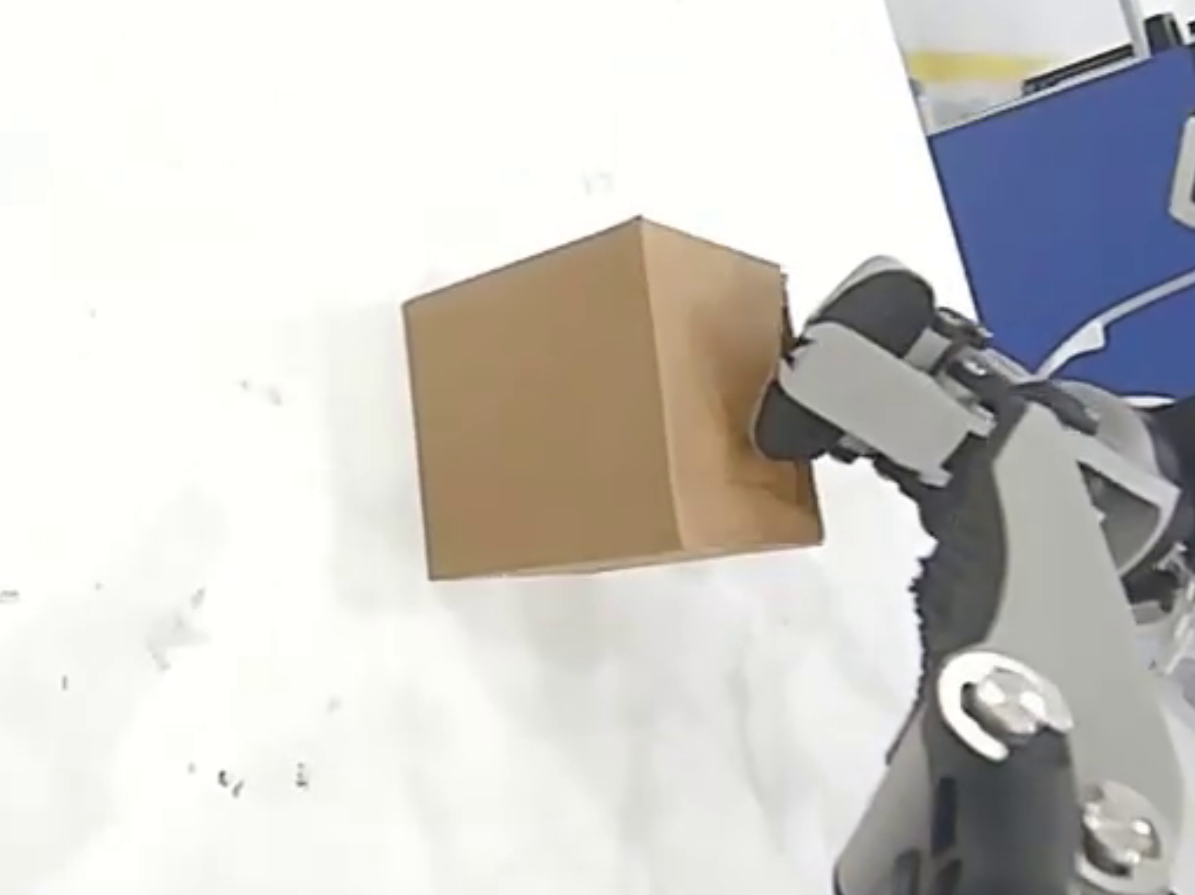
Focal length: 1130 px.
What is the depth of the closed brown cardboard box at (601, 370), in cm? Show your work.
Physical size ≈ 8.4 cm
Endpoints: (584, 236), (628, 571)
Size in the image = √((628 - 584)² + (571 - 236)²) = 338 px
Distance from the camera = focal length × physical size / size in the image = 1130 × 8.4 / 338 = 28.1 cm
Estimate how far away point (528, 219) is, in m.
0.38
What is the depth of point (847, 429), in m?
0.28
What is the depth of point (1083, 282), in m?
1.19
